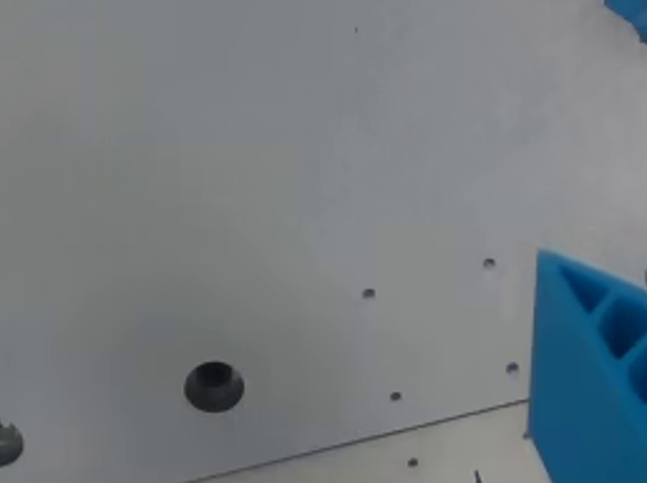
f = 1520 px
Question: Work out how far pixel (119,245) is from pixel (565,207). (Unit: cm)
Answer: 13.0 cm

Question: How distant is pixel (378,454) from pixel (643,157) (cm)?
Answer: 12.1 cm

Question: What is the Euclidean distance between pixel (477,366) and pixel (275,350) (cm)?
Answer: 6.2 cm

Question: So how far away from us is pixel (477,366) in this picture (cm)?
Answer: 46.5 cm

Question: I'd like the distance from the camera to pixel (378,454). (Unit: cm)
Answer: 47.5 cm

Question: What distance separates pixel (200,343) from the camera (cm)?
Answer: 45.5 cm

